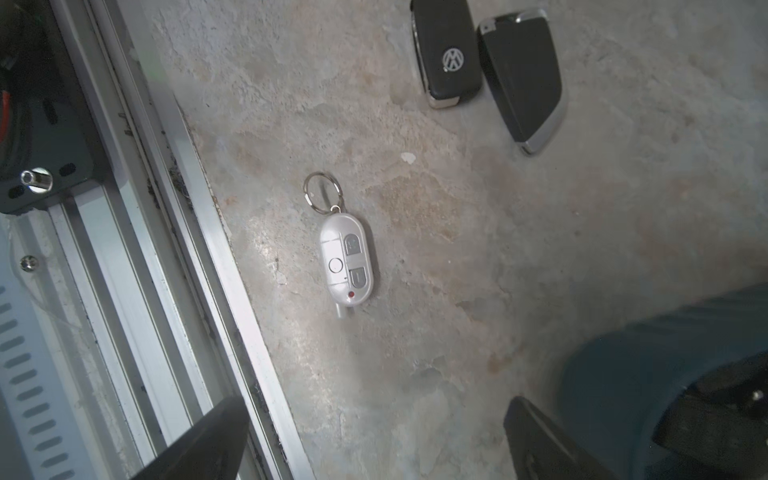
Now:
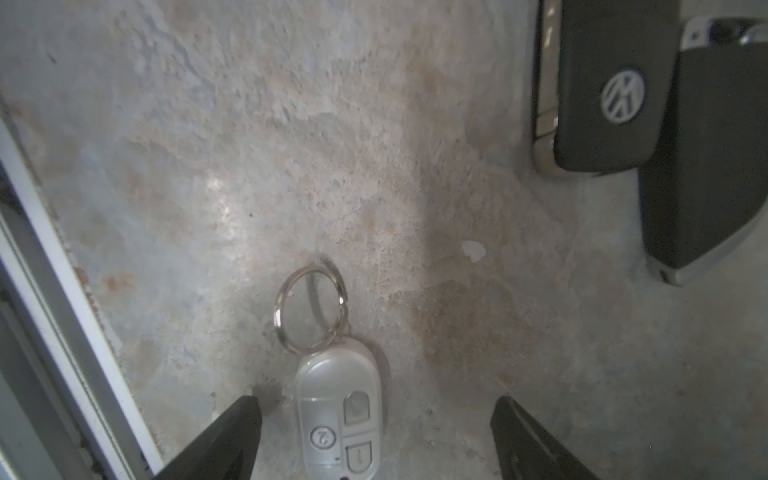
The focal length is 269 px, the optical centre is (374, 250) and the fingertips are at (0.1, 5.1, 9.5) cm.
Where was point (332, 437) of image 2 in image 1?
[340, 264]
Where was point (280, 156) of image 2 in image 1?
[302, 127]
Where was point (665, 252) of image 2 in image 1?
[516, 135]
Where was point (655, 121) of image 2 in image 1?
[474, 66]
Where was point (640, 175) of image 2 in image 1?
[495, 101]
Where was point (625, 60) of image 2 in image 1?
[448, 44]
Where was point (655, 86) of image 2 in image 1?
[467, 52]
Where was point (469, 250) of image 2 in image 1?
[406, 157]
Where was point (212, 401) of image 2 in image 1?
[276, 264]
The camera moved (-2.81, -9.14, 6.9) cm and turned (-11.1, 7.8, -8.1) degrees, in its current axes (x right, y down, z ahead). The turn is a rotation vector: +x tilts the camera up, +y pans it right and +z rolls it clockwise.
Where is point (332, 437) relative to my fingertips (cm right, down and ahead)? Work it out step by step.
Same point in image 1: (340, 264)
Lens distortion: small
With the camera's turn undone = (340, 264) rotated by (11.1, -7.8, 8.1) degrees = (303, 204)
Disparity in y = 204 - 437 = -233 px
Pixels from centre = 204 - 250 = -46 px
Depth = (focal length * move down - pixels from centre * move ahead) / disparity = (269 * (-9.14) - (-46) * 6.9) / (-233) = (-2458.66 - (-317.4)) / (-233) = -2141.26 / (-233) = 9.2 cm
Right of the camera ≈ -1.4 cm
Down from the camera ≈ 5.9 cm
From the fingertips = (right, down, depth) - fingertips = (-1.4, 5.9, 9.2) - (0.1, 5.1, 9.5) = (-1.5, 0.8, -0.3) cm
Between the fingers? yes
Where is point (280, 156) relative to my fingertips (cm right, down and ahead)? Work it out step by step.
Same point in image 1: (302, 127)
Lens distortion: small, but non-square pixels can throw off triangulation
Estimated depth ≈ 9.0 cm
Right of the camera ≈ -3.1 cm
Down from the camera ≈ -3.0 cm
From the fingertips = (right, down, depth) - fingertips = (-3.1, -3.0, 9.0) - (0.1, 5.1, 9.5) = (-3.2, -8.1, -0.5) cm
Between the fingers? no
